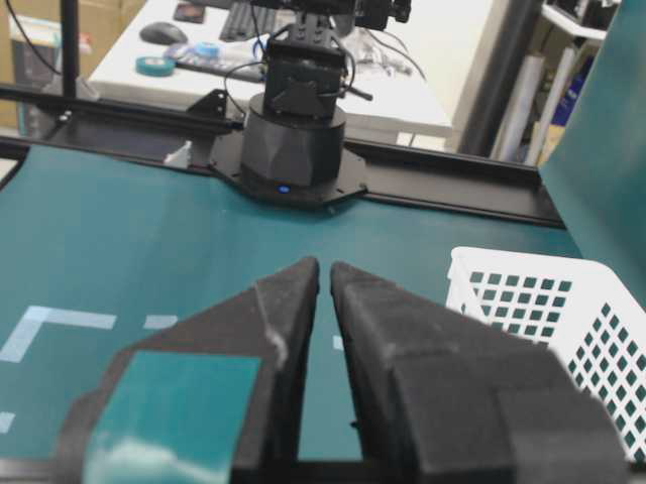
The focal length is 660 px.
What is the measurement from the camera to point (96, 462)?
74 millimetres

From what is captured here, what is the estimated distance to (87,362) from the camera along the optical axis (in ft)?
1.704

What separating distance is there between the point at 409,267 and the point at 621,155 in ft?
0.981

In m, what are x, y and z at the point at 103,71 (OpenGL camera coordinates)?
(-0.407, 0.341, -1.238)

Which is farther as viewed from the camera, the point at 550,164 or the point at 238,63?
the point at 238,63

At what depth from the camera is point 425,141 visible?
4.516 feet

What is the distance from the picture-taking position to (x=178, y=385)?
8.0 cm

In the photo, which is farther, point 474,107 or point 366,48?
point 474,107

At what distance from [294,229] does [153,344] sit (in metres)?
0.656

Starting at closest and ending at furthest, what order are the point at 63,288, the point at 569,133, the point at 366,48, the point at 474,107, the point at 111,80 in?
1. the point at 63,288
2. the point at 569,133
3. the point at 111,80
4. the point at 366,48
5. the point at 474,107

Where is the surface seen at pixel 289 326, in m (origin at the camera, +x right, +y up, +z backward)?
(-0.005, -0.012, -0.103)

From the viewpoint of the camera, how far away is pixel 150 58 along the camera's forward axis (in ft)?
4.248

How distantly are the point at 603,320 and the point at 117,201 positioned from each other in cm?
51.1

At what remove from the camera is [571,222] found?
867mm

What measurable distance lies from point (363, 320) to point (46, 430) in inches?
16.41

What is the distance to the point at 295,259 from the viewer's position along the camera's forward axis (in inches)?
27.45

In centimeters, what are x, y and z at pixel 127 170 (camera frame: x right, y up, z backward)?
(-23.3, 9.8, -79.8)

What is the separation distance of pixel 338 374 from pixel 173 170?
0.385 metres

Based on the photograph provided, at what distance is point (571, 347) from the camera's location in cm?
56.5

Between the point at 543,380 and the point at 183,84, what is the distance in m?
1.248

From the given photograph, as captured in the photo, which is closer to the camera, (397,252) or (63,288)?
(63,288)

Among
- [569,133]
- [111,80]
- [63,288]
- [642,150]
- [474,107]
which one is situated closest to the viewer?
[63,288]

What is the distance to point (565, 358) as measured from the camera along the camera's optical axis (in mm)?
572
